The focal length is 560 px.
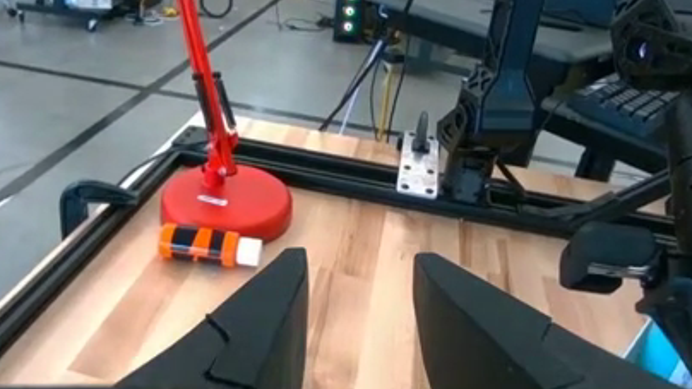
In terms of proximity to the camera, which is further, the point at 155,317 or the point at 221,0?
the point at 221,0

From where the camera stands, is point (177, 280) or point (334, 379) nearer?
point (334, 379)

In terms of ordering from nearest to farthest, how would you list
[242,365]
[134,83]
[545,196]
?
[242,365], [545,196], [134,83]

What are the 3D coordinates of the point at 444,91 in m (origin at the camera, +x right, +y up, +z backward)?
(0.611, 0.648, -3.513)

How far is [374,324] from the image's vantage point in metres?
0.51

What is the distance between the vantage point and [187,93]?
3.01 m

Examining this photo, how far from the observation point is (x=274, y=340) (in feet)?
0.23

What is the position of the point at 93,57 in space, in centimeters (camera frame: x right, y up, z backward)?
(-156.5, 84.7, -330.1)

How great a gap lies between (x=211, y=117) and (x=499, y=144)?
32.0 centimetres

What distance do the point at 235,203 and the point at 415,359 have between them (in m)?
0.25

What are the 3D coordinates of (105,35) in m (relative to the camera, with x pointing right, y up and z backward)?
(-1.660, 1.097, -3.676)

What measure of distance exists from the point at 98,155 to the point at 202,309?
206.5 cm

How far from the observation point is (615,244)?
325 millimetres

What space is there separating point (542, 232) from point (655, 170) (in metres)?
0.24

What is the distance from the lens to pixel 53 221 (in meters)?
1.89

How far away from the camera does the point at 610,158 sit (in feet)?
2.81

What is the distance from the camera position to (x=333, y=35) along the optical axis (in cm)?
439.6

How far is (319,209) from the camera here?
2.173ft

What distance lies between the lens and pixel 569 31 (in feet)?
3.35

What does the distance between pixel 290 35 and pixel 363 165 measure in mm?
3756

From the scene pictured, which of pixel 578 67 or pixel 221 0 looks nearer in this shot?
pixel 578 67

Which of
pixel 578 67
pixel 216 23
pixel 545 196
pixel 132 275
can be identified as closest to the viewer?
pixel 132 275

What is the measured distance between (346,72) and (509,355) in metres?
3.73
